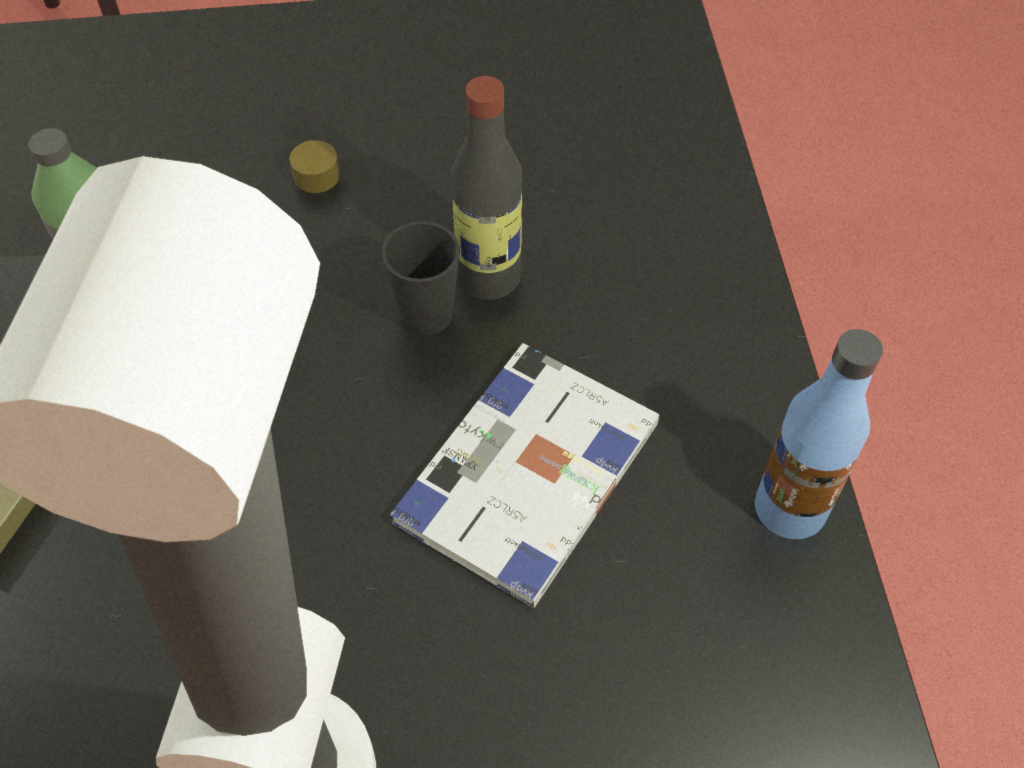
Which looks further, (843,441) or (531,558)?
(531,558)

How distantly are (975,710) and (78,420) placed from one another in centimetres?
145.5

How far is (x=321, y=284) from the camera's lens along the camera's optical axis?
111.4 cm

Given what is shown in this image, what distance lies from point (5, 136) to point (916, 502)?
1.27m

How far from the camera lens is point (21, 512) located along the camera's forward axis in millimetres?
970

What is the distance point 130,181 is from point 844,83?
6.529 feet

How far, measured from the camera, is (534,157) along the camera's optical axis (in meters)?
1.20

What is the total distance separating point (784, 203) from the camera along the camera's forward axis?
2012 millimetres

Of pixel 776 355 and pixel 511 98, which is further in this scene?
pixel 511 98

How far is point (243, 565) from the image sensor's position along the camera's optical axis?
0.48 m

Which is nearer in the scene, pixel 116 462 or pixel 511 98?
pixel 116 462

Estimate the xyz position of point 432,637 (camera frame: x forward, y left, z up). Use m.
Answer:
(0.925, 0.062, -0.197)

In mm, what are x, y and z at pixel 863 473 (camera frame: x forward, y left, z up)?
(1727, -510, -130)

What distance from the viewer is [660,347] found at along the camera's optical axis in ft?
3.53

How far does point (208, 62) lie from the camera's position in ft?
4.19

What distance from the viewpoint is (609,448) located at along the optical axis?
39.36 inches

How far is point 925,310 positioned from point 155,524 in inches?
66.50
